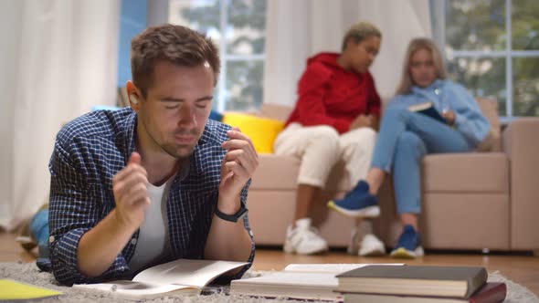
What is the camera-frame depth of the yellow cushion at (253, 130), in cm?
468.4
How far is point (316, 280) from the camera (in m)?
2.418
